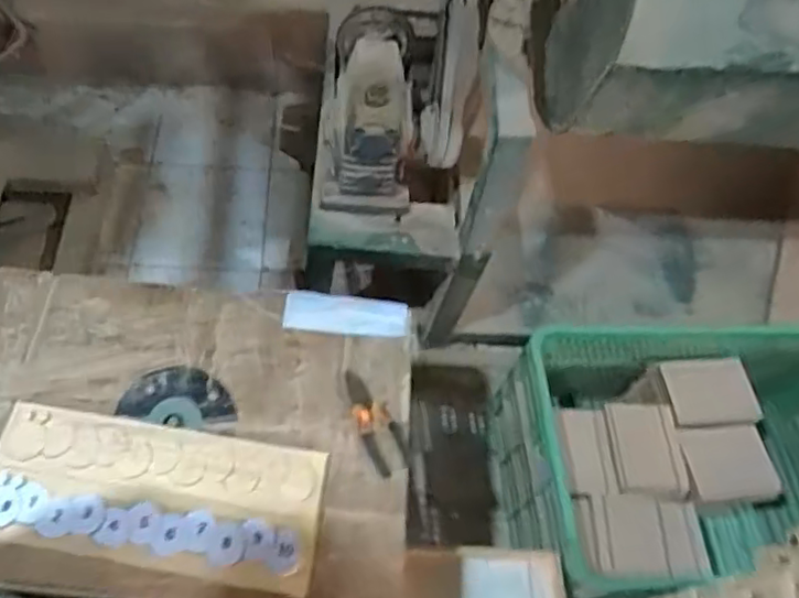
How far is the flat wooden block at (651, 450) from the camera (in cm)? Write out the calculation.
Edges: (636, 403), (657, 495)
Physical size ≈ 15.5 cm
Size in pixels = √((657 − 636)² + (495 − 403)²) = 94 px
Focal length ≈ 680 px
Depth = focal length × physical size / size in pixels = 680 × 15.5 / 94 = 112.1 cm
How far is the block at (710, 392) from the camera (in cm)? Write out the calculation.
Edges: (659, 364), (760, 420)
Physical size ≈ 20.0 cm
Size in pixels = √((760 − 659)² + (420 − 364)²) = 115 px
Depth = focal length × physical size / size in pixels = 680 × 20.0 / 115 = 118.3 cm
